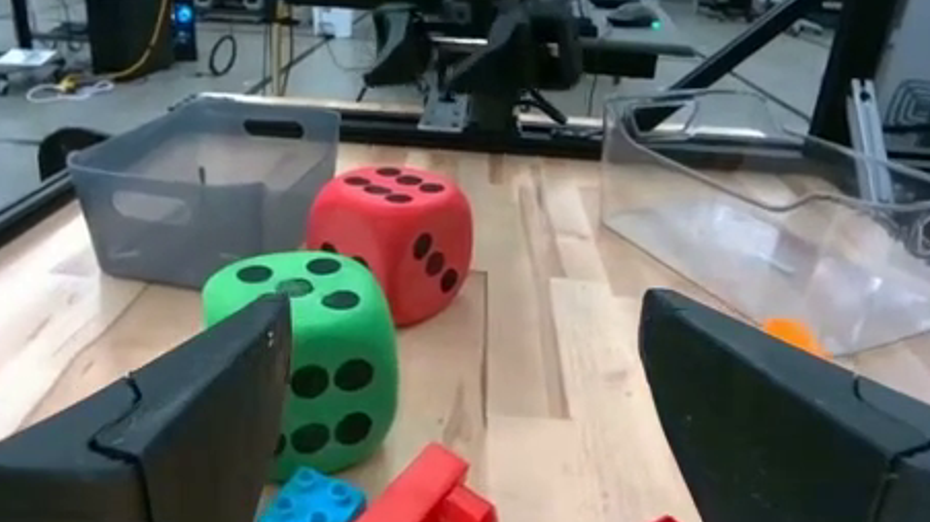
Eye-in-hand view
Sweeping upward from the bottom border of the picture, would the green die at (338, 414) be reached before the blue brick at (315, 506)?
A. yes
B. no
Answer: B. no
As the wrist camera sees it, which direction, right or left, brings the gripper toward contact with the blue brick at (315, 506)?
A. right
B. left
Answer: B. left
